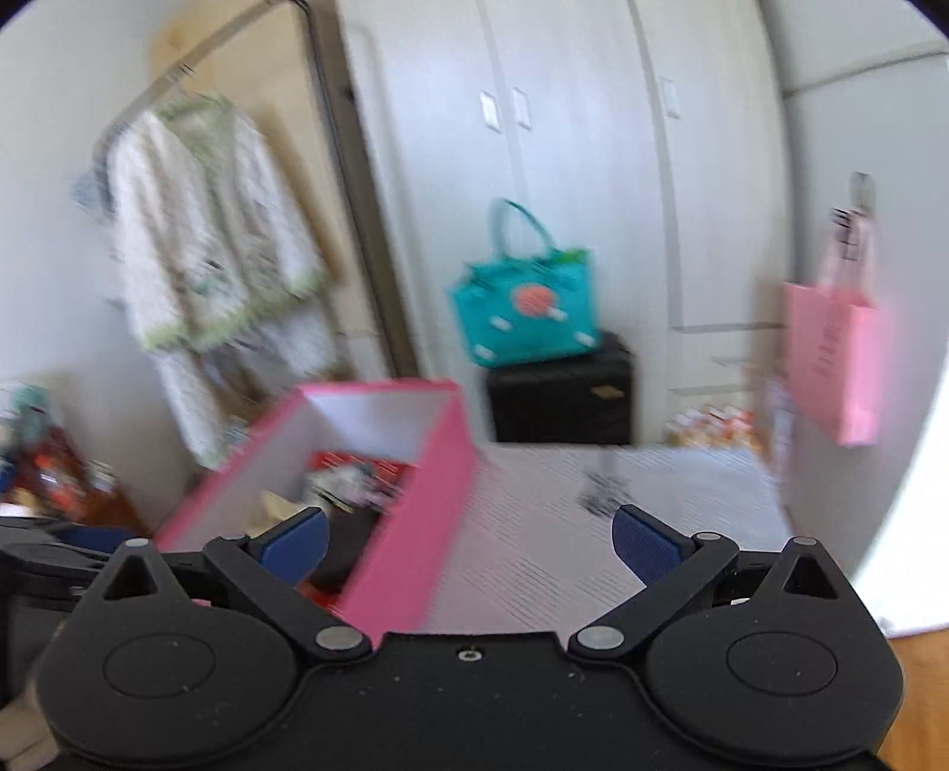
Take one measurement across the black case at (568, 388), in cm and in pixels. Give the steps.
True span ≈ 33.5 cm
Edges: (484, 388), (634, 388)
Span in pixels = 634 - 484 = 150 px
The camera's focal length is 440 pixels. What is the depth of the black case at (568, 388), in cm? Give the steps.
Depth = focal length · true span / span in pixels = 440 · 33.5 / 150 = 98.3 cm
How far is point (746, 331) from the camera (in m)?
1.011
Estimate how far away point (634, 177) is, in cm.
87.9
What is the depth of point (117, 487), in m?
0.898
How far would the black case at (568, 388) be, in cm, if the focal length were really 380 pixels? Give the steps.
Depth = focal length · true span / span in pixels = 380 · 33.5 / 150 = 84.9 cm
